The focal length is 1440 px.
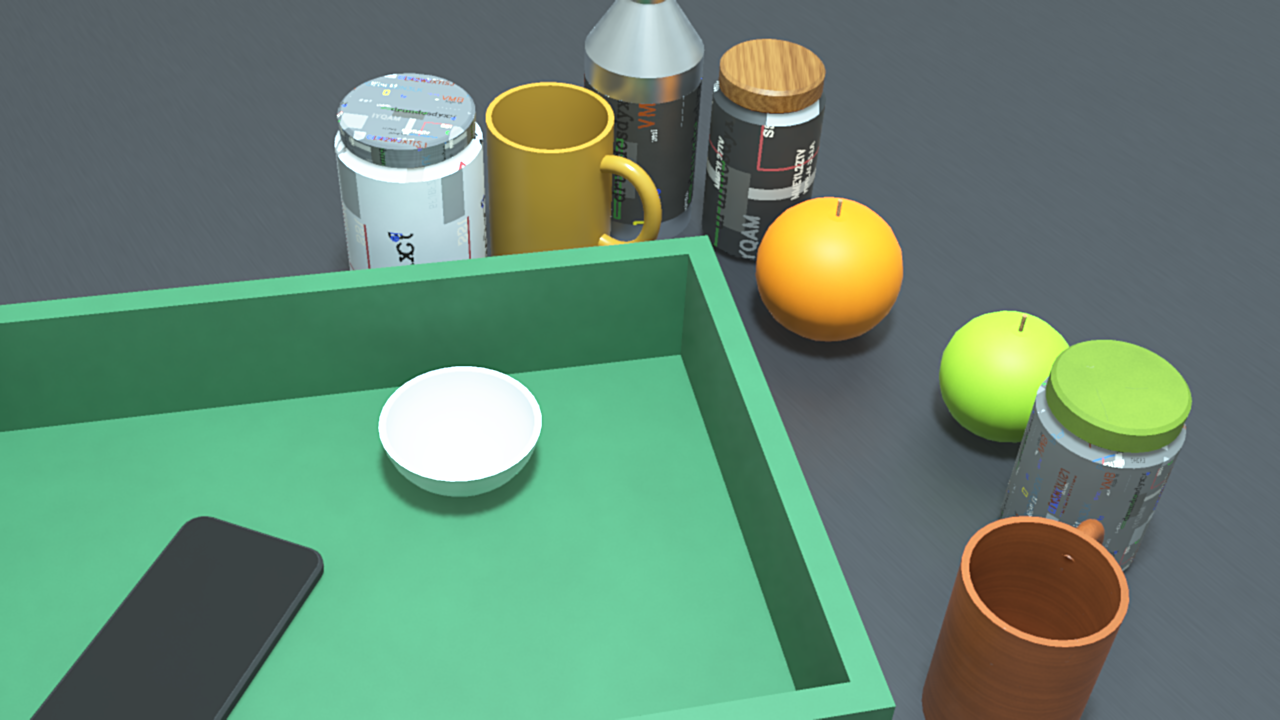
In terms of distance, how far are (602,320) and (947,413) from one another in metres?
0.195

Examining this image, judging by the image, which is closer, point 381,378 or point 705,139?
point 381,378

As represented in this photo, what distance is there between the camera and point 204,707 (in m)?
0.614

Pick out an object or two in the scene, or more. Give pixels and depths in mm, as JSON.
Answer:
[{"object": "bowl", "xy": [460, 430], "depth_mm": 748}, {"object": "mug", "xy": [1033, 599], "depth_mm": 633}]

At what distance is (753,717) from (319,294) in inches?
12.54

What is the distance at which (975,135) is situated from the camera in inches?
38.85

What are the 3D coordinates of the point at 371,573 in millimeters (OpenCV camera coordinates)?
(-127, 101, 681)

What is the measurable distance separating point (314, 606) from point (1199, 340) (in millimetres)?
522

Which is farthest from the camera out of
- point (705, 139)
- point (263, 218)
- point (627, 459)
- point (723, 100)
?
point (705, 139)

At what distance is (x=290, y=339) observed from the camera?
738 mm

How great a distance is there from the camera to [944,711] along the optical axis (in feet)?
2.022

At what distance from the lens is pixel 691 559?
69.6 cm

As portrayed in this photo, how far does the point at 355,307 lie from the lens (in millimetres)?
733

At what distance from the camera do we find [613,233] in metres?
0.880

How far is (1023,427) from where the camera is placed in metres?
0.735

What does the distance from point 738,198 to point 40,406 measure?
15.65 inches

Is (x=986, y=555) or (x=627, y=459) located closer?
(x=986, y=555)

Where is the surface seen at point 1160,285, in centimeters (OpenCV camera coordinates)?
(31.6, -4.5, 87.3)
